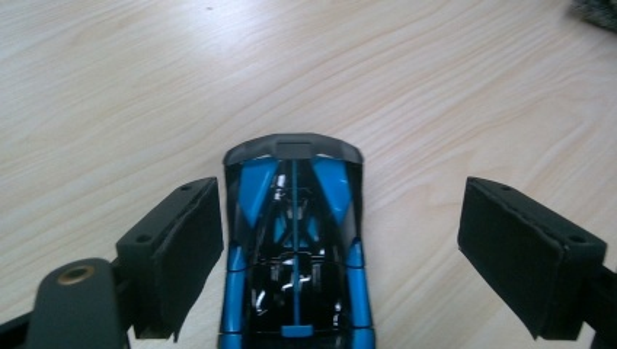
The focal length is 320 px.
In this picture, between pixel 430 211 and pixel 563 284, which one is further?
pixel 430 211

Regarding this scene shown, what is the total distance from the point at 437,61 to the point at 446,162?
85 millimetres

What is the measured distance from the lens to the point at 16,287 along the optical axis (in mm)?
151

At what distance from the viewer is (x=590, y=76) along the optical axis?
0.232 m

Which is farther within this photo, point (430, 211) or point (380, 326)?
point (430, 211)

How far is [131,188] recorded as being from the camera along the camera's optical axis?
0.176m

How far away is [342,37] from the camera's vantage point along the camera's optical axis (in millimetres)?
237

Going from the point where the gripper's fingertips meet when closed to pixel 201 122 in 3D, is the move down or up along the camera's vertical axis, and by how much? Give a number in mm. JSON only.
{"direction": "up", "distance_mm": 39}

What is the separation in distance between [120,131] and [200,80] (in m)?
0.060

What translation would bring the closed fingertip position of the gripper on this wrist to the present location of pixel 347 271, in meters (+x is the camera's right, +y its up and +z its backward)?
(0.007, -0.036, -0.026)

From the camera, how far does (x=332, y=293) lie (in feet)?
0.440

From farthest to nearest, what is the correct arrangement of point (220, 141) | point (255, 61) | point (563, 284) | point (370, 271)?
point (255, 61) > point (220, 141) > point (370, 271) > point (563, 284)

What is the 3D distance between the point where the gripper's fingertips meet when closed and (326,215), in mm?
34

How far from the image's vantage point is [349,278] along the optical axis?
137mm

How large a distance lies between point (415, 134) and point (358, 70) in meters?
0.062

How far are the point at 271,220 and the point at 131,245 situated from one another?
0.269 feet

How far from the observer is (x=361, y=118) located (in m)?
0.205

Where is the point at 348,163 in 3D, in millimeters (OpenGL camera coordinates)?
(20, 5, -154)

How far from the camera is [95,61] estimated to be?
0.215 meters

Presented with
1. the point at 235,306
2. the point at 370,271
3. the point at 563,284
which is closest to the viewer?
the point at 563,284

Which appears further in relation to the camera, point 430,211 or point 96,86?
point 96,86

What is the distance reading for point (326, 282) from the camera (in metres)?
0.135

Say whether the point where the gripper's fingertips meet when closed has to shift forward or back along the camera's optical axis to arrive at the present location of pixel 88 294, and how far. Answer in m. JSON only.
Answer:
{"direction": "back", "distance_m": 0.056}

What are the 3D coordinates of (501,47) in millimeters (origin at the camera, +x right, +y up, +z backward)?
(150, 98, -241)

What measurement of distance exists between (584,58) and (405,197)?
0.195 m

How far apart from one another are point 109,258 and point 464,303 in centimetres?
18.1

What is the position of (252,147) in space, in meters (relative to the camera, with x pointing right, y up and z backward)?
(-0.027, 0.013, -0.157)
